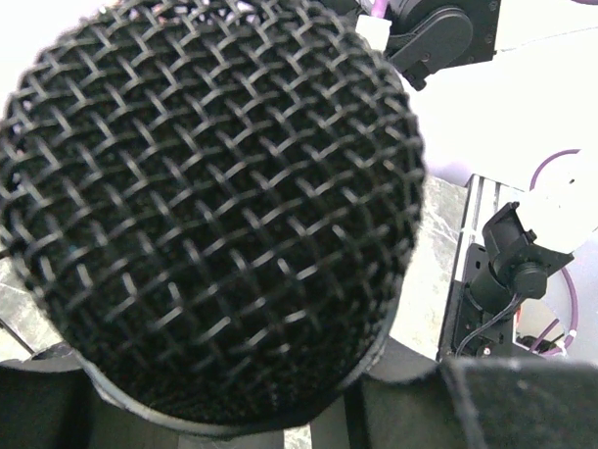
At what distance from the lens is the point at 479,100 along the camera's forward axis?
0.702 metres

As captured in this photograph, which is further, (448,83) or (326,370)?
(448,83)

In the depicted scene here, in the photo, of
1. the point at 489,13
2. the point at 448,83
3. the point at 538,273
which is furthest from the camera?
the point at 448,83

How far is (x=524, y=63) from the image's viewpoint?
0.642 meters

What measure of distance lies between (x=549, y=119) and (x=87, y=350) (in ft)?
2.554

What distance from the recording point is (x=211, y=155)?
5.7cm

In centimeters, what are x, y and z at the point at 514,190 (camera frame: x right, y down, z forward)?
(38.8, -6.1, 79.1)

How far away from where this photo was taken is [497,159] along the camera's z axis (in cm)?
76.9

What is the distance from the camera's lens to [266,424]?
63 mm

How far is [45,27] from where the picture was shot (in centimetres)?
62.7

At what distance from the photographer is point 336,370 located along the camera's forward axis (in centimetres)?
6.2

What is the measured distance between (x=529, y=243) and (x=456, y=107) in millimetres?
335

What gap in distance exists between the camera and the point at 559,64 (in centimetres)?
62.8

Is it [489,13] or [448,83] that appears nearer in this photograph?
[489,13]

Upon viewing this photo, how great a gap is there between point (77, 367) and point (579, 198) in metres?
0.477

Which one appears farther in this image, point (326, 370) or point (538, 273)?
point (538, 273)

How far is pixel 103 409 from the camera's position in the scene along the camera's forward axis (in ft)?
0.208

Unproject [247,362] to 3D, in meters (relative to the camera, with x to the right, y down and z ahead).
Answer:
(-0.007, 0.018, 0.053)

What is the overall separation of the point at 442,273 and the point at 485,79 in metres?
0.309

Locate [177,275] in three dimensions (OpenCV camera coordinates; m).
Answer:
(-0.016, 0.007, 0.053)

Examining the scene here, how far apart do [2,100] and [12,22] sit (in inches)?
4.51

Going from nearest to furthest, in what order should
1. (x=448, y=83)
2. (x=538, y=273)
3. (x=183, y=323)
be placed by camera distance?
(x=183, y=323) → (x=538, y=273) → (x=448, y=83)

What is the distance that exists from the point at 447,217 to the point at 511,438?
27.97 inches
